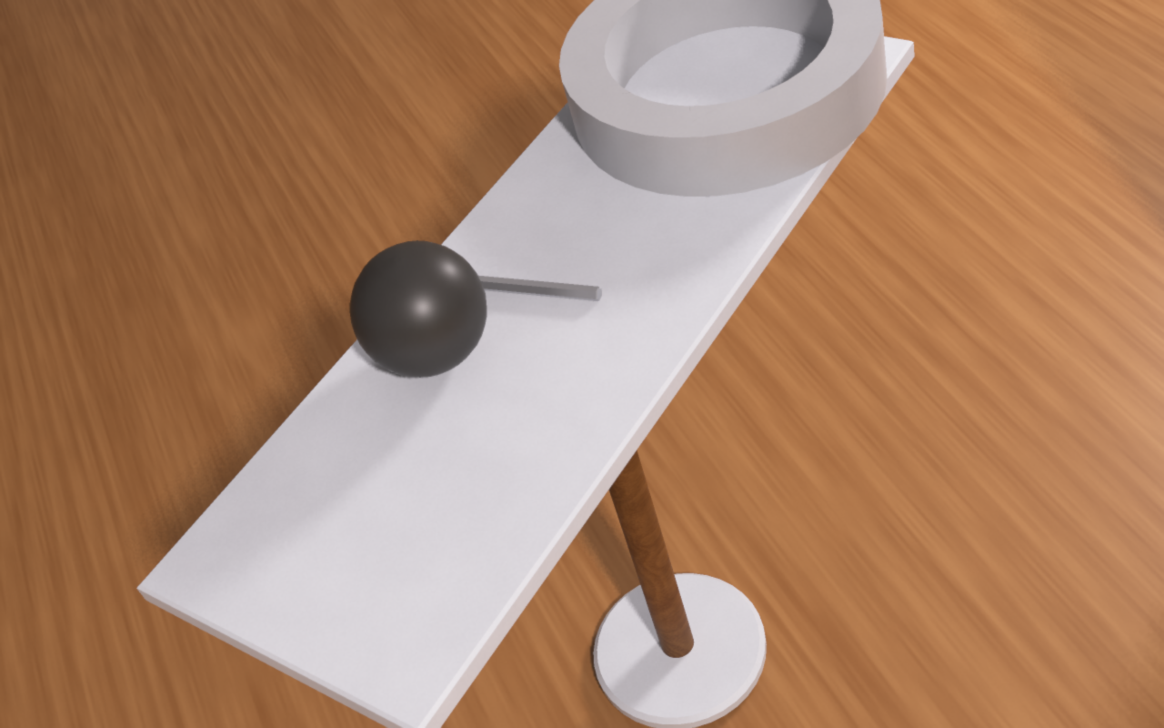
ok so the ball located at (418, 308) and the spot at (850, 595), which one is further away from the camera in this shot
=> the spot at (850, 595)
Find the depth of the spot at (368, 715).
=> 35.6 cm
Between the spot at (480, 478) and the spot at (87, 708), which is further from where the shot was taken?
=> the spot at (87, 708)
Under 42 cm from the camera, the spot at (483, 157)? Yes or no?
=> no
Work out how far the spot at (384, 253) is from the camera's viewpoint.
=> 40.8 cm
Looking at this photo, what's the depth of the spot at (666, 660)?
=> 58.3 cm
